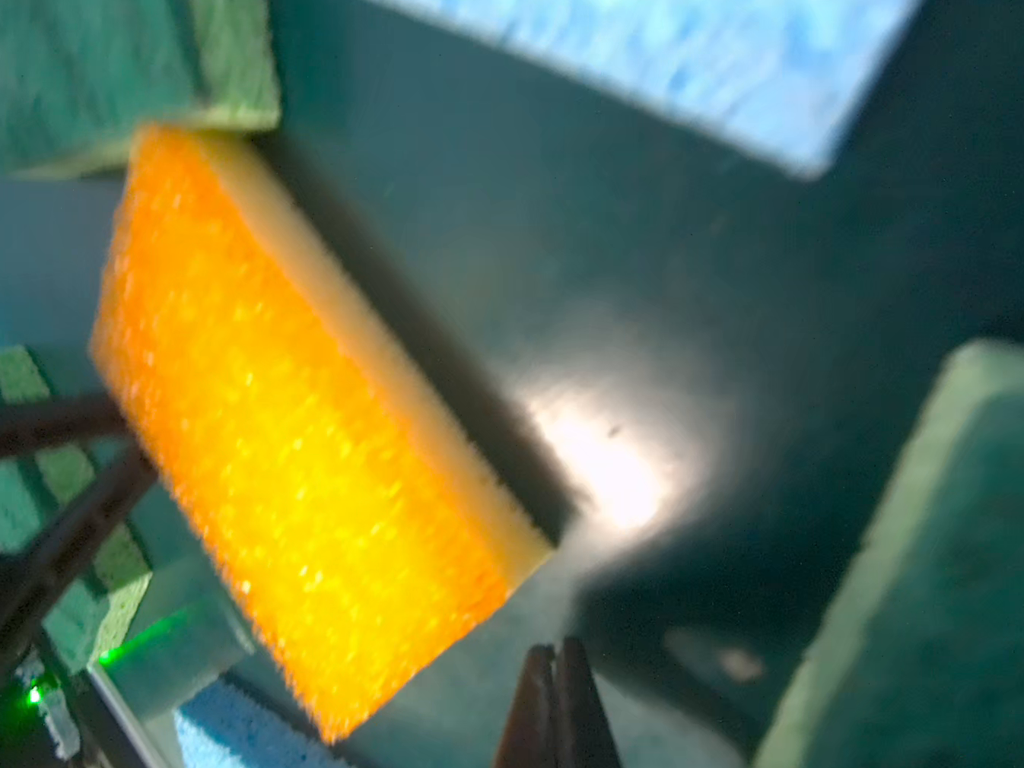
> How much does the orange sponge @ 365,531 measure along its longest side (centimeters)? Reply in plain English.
Based on the photo, the length of the orange sponge @ 365,531 is estimated at 10.7 centimeters.
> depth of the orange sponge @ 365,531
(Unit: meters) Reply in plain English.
Along the camera's viewing axis, the orange sponge @ 365,531 is 0.092 meters out.
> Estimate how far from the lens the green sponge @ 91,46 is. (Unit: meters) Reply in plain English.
The camera sees the green sponge @ 91,46 at a depth of 0.106 meters.
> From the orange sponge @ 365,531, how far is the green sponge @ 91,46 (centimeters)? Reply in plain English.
The straight-line distance between the orange sponge @ 365,531 and the green sponge @ 91,46 is 11.0 centimeters.
